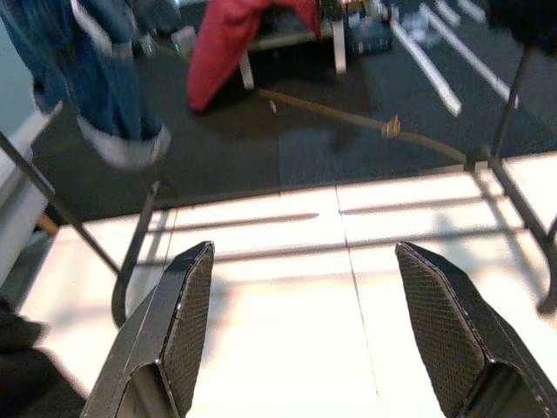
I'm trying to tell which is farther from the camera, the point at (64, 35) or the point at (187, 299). point at (64, 35)
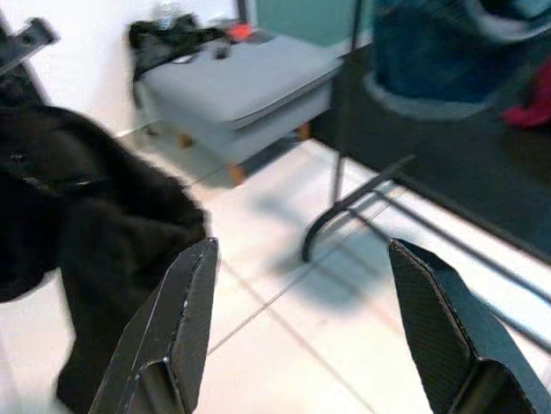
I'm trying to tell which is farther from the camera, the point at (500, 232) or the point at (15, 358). point at (500, 232)
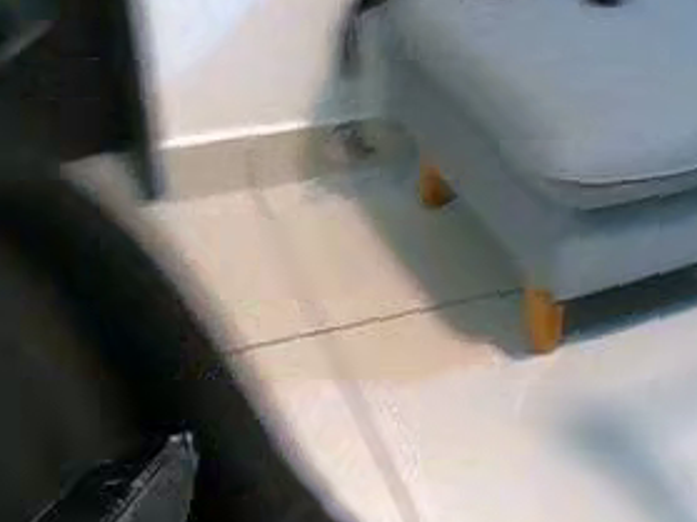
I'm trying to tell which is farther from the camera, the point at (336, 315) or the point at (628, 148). point at (336, 315)
